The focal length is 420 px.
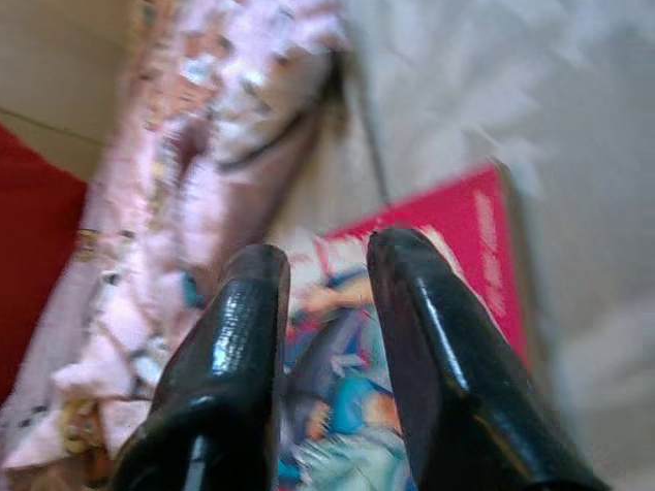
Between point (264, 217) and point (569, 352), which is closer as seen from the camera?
point (569, 352)

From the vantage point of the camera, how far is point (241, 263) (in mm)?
85

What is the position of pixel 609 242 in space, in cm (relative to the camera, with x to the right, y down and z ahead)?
(9.2, -0.1, 13.4)

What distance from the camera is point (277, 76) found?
0.893 ft

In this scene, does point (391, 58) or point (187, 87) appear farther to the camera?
point (187, 87)

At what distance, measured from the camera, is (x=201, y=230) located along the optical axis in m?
0.322

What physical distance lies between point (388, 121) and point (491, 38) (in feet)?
0.215

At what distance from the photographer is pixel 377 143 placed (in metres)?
0.237

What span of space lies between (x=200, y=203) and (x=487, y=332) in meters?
0.306

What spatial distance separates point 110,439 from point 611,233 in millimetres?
370

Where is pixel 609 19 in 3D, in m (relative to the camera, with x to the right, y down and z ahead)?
(0.104, -0.084, 0.151)

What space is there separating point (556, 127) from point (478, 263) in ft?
0.197

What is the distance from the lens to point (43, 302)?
2.702 ft

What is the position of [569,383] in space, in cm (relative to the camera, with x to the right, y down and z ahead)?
(7.7, 4.4, 13.1)

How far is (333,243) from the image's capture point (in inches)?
9.09

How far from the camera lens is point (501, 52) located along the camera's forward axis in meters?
0.185

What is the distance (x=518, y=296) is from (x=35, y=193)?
978 millimetres

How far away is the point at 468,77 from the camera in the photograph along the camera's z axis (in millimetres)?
197

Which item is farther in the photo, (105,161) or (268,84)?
(105,161)

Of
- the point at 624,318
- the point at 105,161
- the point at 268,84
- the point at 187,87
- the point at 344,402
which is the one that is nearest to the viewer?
the point at 624,318

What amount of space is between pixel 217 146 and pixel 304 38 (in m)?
0.111

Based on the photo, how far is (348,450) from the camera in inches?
6.99

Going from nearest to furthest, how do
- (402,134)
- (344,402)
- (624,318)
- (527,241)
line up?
(624,318) → (527,241) → (344,402) → (402,134)
